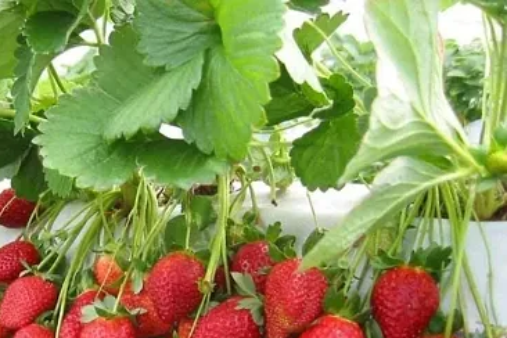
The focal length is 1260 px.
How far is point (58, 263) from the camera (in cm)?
78.5
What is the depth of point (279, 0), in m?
0.58
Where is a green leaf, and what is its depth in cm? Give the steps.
Position in the image: (377, 207)
Edges: (304, 266), (430, 164)
Size in pixels = √((430 − 304)² + (266 − 164)²) = 162 px
True size ≈ 6.7 cm
Distance from the camera = focal length × true size / size in pixels = 1260 × 6.7 / 162 = 52.1 cm
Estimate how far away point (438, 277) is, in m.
0.62
